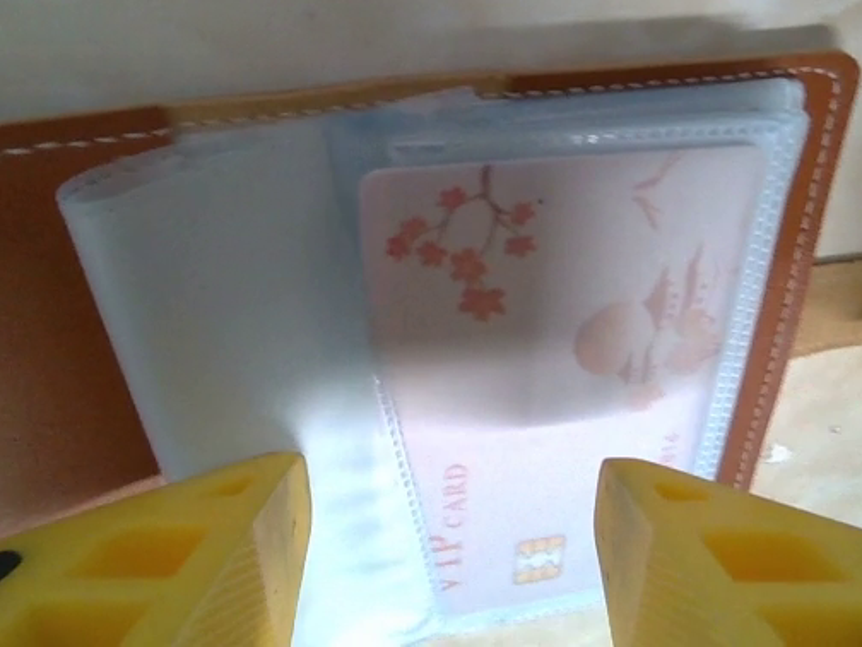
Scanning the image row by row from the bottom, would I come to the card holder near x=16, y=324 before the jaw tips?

No.

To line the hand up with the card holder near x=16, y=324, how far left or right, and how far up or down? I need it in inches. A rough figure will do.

Left 2 in; up 1 in.

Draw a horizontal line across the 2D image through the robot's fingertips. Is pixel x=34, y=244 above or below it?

Above.

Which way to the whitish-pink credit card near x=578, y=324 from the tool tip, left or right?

Right.

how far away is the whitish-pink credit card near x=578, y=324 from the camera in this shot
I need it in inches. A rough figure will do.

About 4 in.

